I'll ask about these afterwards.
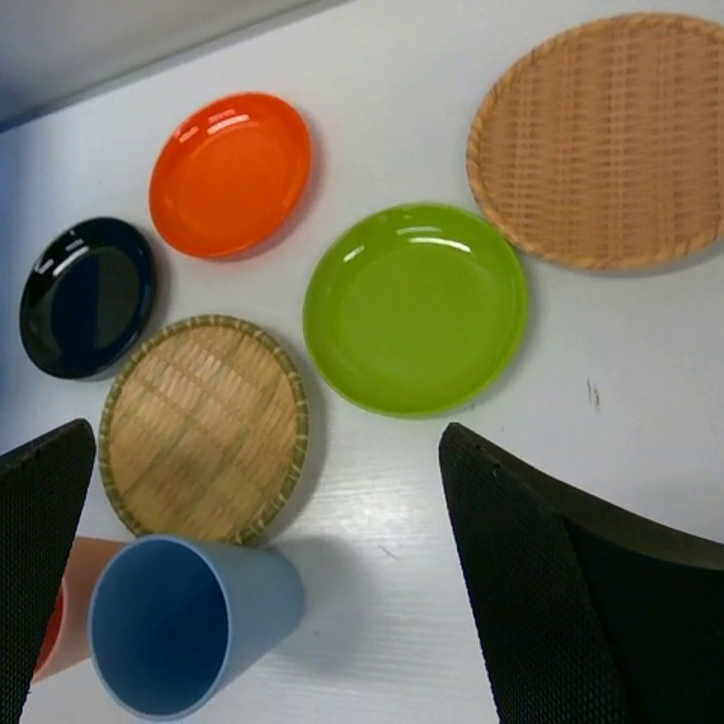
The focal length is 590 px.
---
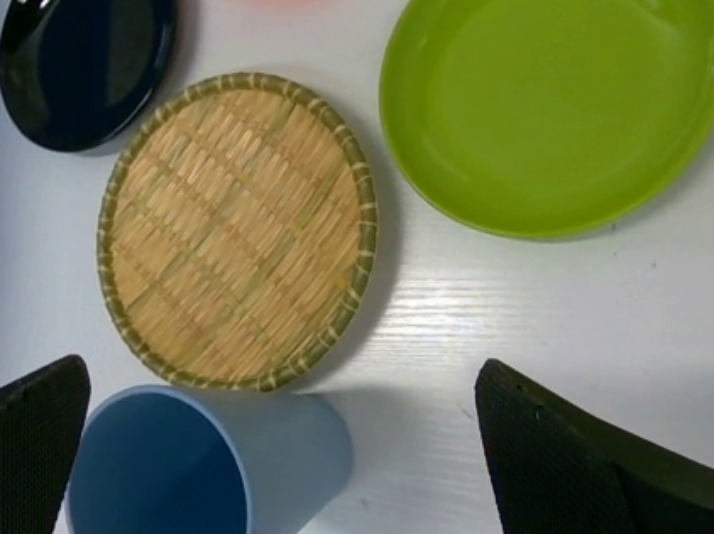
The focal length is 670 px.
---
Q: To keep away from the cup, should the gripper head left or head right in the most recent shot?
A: right
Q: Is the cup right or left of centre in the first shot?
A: left
